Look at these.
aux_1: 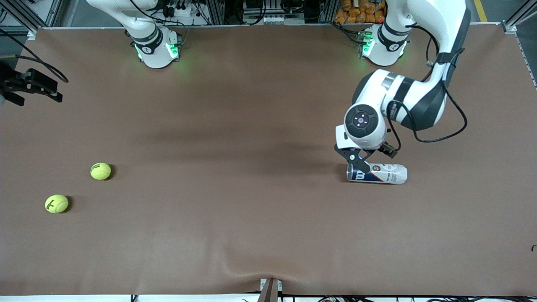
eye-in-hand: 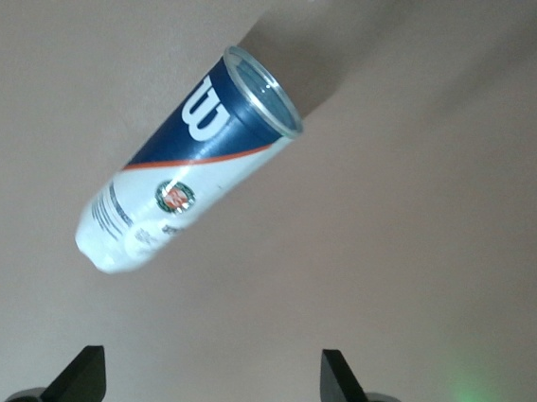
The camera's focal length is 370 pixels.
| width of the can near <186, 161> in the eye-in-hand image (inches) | 2.6 |
